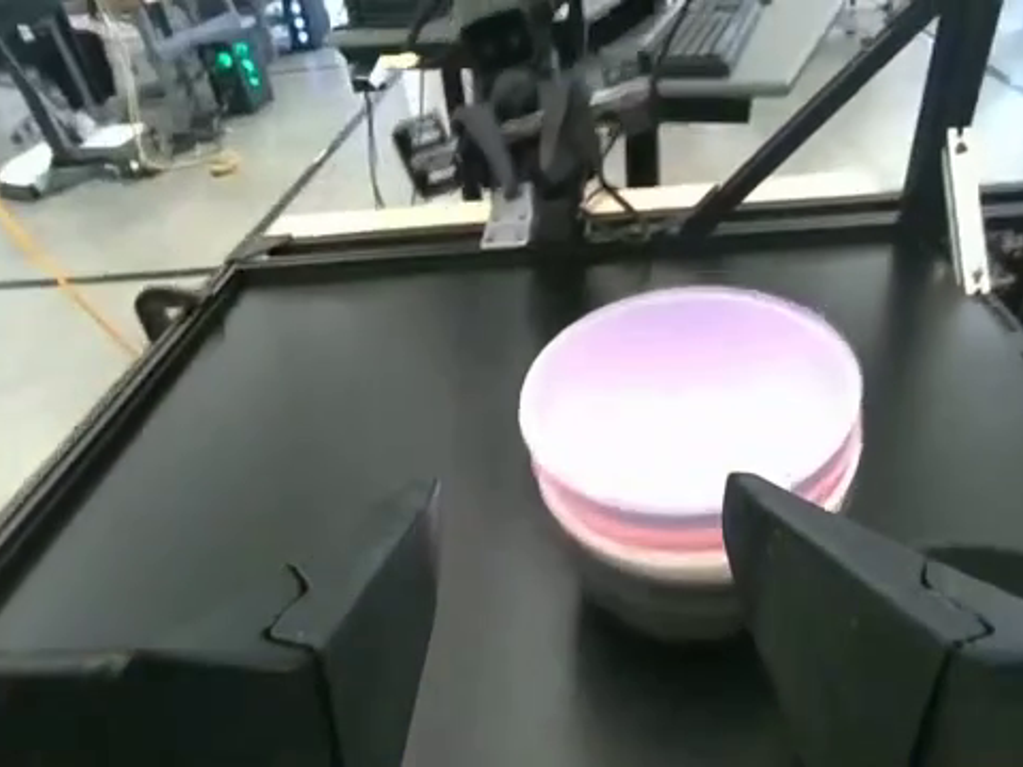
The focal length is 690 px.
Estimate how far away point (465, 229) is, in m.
0.809
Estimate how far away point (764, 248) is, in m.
0.705
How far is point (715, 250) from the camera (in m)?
0.714
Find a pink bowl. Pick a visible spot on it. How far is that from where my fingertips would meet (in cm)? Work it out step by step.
Where the fingertips would meet: at (587, 512), depth ≈ 11.0 cm
Pink bowl: at (695, 386), depth ≈ 36.3 cm
Forward = object depth - fingertip depth = 36.3 - 11.0 = 25.3 cm
Right of the fingertips ≈ 8.0 cm
Down from the fingertips ≈ -2.1 cm
Total distance = √(forward² + right² + down²) = √(25.3² + 8.0² + (-2.1)²) = 26.6 cm
